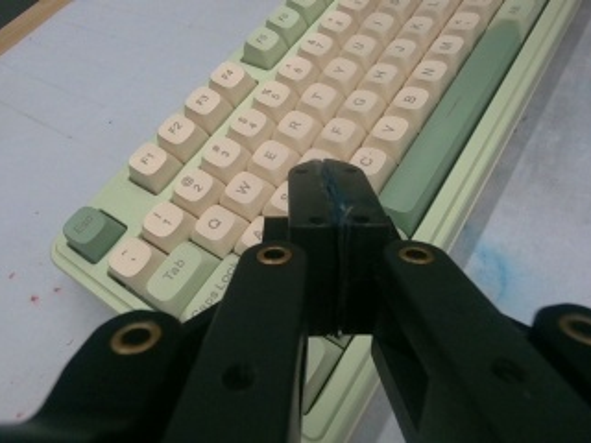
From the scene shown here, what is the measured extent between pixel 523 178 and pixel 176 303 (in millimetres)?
153

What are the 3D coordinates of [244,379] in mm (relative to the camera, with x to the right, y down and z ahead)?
(-6, 20, 51)

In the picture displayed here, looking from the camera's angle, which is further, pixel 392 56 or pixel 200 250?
pixel 392 56

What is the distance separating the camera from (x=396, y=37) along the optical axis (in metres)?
0.198

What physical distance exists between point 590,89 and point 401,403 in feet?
0.645

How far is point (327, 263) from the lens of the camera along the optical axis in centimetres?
8.4

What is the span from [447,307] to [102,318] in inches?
6.55

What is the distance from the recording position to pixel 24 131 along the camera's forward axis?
0.896 feet

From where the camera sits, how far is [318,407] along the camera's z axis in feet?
0.401

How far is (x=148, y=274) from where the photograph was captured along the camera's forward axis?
15.1cm

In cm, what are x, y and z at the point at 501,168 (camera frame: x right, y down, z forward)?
(9.2, -2.4, 17.7)

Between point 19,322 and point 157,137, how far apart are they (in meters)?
0.111

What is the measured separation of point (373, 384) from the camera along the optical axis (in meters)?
0.132

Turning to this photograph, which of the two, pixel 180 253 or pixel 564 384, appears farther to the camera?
pixel 180 253

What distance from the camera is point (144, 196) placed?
0.176 metres

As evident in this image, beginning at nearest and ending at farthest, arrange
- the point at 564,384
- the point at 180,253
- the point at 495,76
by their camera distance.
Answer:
the point at 564,384
the point at 180,253
the point at 495,76

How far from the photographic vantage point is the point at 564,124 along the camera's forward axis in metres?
0.182

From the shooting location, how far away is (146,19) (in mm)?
318

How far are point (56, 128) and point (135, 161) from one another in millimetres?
136

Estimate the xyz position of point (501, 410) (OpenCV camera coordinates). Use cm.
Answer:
(2.3, 2.2, 4.5)

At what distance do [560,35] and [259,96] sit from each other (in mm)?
152

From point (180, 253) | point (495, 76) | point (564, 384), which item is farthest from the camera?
point (495, 76)

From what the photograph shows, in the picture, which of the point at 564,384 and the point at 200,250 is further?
the point at 200,250
